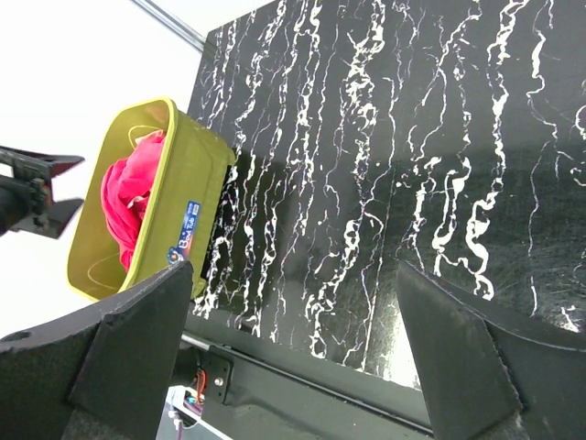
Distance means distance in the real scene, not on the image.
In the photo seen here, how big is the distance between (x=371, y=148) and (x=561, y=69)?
0.797 ft

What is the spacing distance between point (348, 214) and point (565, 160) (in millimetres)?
269

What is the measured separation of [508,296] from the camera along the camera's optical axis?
38.6 cm

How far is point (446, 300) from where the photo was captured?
101 mm

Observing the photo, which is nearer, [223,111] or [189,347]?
[189,347]

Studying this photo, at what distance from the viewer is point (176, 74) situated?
3.055 feet

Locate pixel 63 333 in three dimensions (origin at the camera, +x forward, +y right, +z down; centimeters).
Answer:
(7.6, -5.0, 2.3)

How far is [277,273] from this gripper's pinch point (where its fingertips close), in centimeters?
45.1

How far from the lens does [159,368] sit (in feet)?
0.378

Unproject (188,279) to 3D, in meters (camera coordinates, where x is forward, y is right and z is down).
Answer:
(0.145, -0.044, 0.022)

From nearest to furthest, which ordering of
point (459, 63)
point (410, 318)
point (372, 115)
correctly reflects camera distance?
point (410, 318) → point (459, 63) → point (372, 115)

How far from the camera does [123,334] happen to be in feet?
0.299

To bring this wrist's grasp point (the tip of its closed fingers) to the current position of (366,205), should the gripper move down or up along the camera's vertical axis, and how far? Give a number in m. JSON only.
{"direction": "up", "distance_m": 0.046}

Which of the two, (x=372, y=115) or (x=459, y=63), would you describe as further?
(x=372, y=115)

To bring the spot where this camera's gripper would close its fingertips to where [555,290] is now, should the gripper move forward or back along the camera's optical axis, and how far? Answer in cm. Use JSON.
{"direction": "forward", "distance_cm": 21.3}

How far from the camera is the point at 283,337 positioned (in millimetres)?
556

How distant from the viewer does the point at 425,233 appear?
0.459 metres

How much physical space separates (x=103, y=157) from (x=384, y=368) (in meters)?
0.687

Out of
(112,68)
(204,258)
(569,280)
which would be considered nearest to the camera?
(569,280)

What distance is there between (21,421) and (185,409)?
26.75 inches

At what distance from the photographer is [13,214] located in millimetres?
441

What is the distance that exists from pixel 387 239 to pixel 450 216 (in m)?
0.086

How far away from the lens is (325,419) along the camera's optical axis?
1.565 feet

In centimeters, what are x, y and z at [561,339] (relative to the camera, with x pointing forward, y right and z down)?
(7.1, 5.3, 2.3)

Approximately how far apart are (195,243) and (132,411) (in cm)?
58.6

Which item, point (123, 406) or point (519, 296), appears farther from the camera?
point (519, 296)

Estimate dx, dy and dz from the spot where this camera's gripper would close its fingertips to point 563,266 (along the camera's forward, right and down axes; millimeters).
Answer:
(213, 275, 24)
